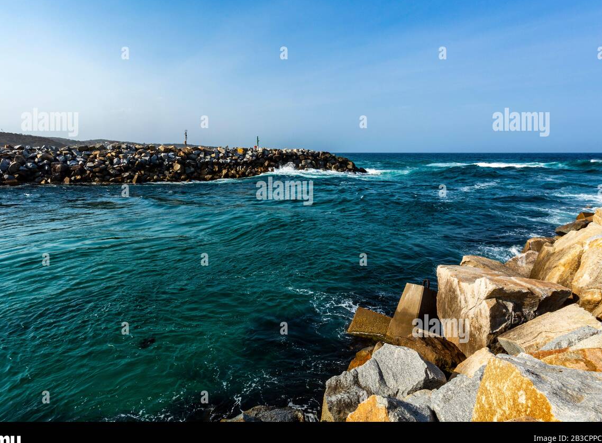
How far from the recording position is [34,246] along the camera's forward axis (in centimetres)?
1337

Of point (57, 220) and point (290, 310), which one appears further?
point (57, 220)

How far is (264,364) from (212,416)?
1.73m

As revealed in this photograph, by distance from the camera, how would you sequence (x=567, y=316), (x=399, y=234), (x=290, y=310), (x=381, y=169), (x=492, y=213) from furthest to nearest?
(x=381, y=169), (x=492, y=213), (x=399, y=234), (x=290, y=310), (x=567, y=316)

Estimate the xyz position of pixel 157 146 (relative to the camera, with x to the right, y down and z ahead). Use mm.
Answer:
(-25565, -13281, 51713)

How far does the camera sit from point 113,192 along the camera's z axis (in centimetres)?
2827

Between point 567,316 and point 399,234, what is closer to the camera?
point 567,316

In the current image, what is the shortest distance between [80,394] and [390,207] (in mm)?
23301

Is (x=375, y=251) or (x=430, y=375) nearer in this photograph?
(x=430, y=375)

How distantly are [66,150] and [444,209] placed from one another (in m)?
45.4

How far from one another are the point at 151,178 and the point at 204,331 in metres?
33.2

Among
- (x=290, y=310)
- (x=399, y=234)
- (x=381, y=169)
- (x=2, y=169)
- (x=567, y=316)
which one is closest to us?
(x=567, y=316)

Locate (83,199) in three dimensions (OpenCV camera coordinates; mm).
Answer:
(-18726, -1915, 24727)

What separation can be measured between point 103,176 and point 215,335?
34.7m

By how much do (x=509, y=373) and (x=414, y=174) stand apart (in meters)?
56.5

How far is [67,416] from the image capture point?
560cm

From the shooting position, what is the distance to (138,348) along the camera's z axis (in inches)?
293

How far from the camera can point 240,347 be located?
7.84 meters

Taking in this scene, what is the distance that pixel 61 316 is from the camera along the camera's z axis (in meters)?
8.44

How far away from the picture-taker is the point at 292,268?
12545mm

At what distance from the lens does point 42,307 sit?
348 inches

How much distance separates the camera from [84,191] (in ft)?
92.7

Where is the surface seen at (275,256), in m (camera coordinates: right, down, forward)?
(-1.23, 1.63, 13.84)
